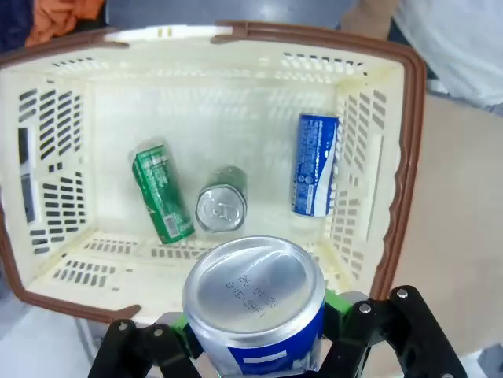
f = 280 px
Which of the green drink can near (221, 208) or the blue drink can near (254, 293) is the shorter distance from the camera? blue drink can
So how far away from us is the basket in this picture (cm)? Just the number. 37.3
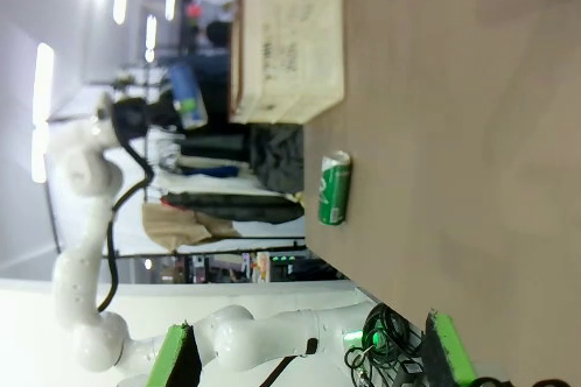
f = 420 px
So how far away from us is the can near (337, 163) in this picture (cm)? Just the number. 75.6
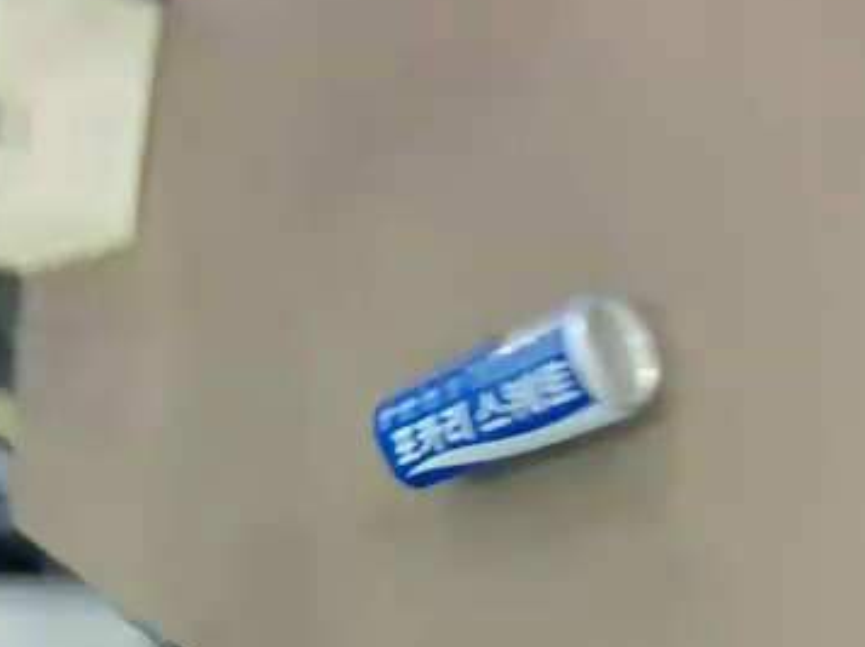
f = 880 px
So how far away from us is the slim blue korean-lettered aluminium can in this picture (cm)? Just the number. 32.2
